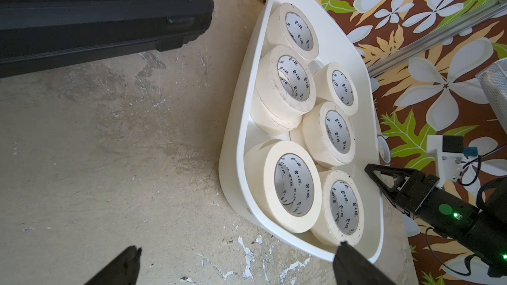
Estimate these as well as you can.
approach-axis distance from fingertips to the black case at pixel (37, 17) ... 4.9 inches
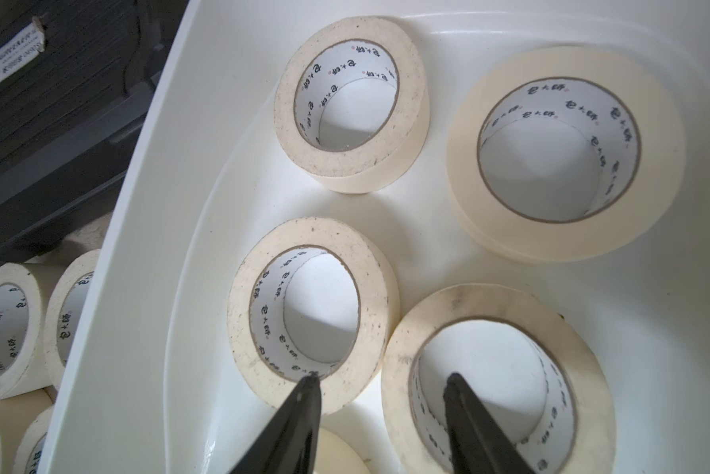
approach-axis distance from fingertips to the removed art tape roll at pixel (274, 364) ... 2.4 inches
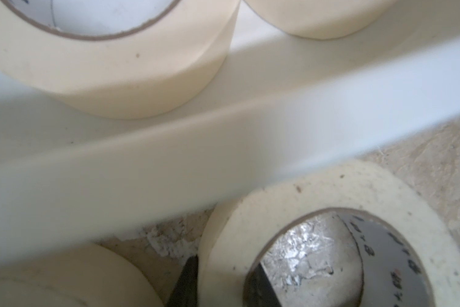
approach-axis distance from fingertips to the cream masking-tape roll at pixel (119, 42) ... 0.8 inches
